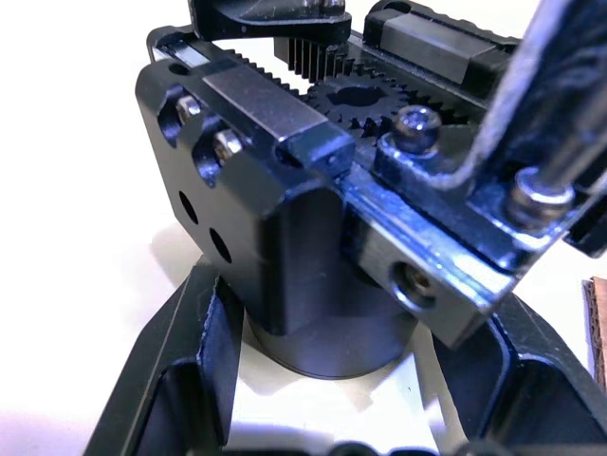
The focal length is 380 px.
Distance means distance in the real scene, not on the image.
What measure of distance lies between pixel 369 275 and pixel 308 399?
0.158 ft

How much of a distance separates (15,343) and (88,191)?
5.5 centimetres

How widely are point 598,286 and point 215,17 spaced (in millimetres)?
130

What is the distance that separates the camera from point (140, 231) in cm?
12.0

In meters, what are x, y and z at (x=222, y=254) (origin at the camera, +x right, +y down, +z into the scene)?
(-0.013, 0.005, 0.061)

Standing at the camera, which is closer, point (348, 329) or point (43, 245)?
point (348, 329)

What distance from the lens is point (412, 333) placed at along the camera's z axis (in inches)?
3.78

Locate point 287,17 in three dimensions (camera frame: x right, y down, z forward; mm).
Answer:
(-3, -40, 74)

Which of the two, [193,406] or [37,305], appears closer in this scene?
[193,406]

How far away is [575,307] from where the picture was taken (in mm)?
111

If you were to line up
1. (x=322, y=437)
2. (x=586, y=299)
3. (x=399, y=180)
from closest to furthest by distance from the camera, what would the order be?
(x=399, y=180) < (x=322, y=437) < (x=586, y=299)

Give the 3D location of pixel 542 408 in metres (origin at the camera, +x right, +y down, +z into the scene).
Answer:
(0.039, 0.030, 0.060)

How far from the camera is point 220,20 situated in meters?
0.070

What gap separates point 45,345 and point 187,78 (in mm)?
80

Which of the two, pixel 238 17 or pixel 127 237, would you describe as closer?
pixel 238 17

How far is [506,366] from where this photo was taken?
0.062 metres

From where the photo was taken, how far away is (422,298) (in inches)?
2.12

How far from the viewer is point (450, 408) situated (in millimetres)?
90

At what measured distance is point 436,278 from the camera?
0.170 feet

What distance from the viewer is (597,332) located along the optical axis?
0.102m

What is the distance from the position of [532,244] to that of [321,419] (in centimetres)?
6.4

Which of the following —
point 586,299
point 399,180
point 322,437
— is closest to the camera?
point 399,180

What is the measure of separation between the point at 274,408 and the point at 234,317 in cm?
2.7
